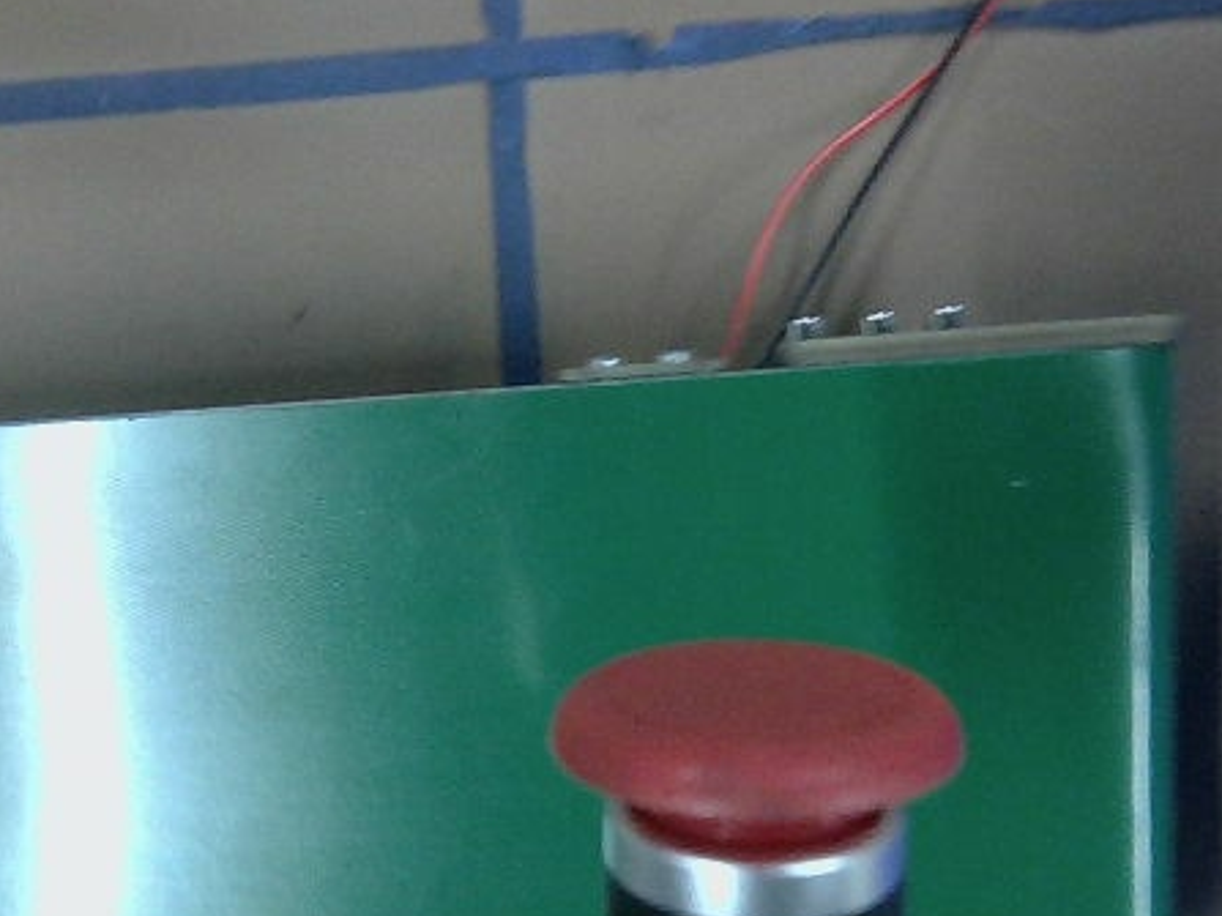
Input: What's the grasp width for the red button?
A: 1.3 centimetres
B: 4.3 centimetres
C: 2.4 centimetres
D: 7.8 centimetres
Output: B
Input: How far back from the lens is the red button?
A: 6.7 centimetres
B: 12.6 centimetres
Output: B
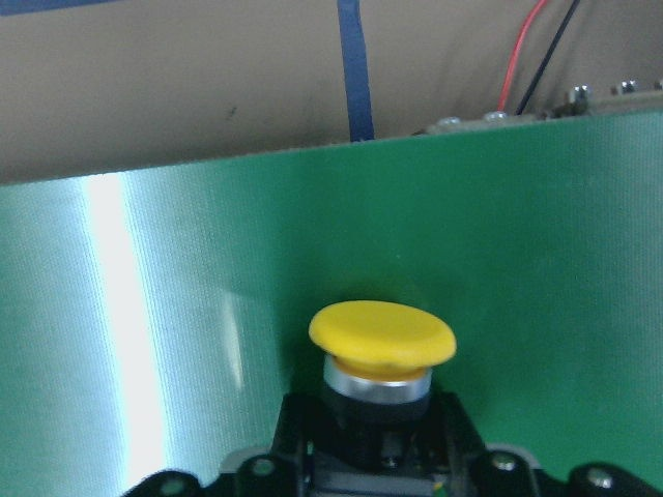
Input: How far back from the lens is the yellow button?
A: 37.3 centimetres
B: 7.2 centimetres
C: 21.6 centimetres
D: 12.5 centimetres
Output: D
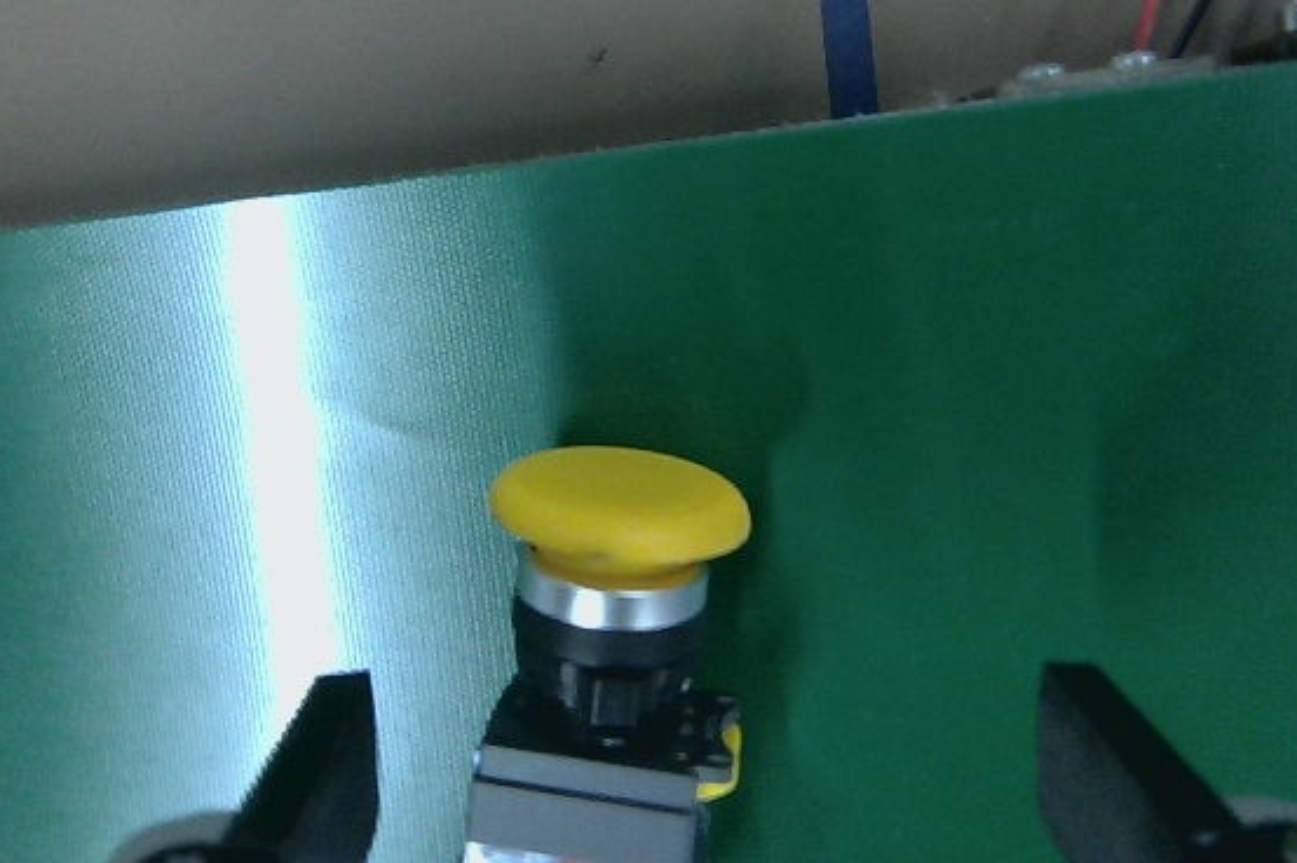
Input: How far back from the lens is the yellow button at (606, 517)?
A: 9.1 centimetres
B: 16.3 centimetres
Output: B
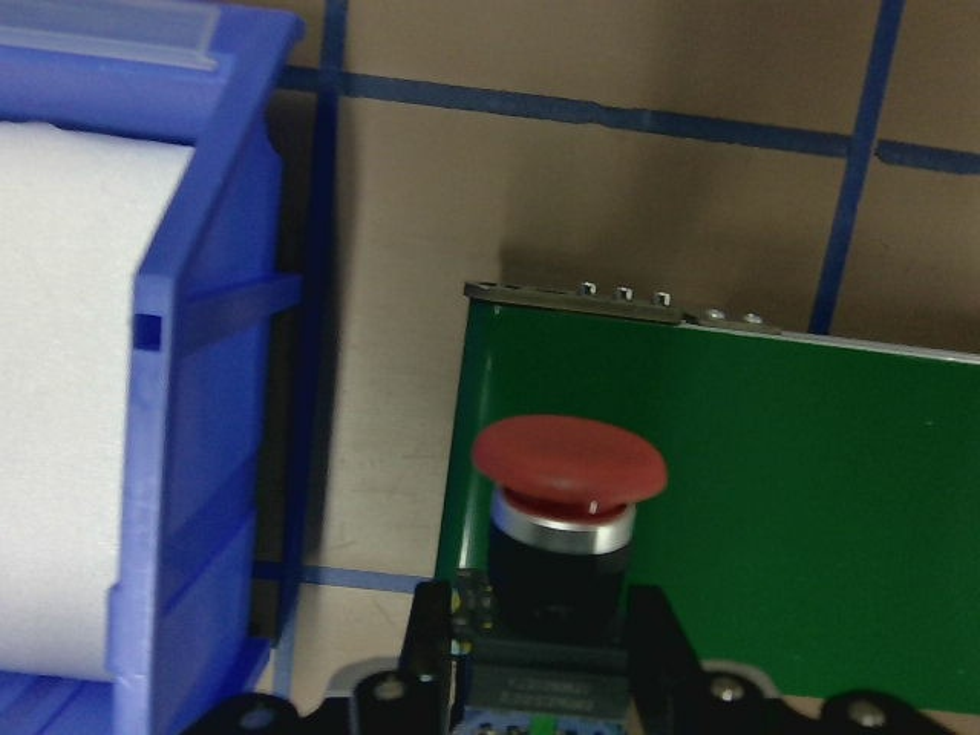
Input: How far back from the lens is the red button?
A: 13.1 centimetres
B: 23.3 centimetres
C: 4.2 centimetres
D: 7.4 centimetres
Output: A
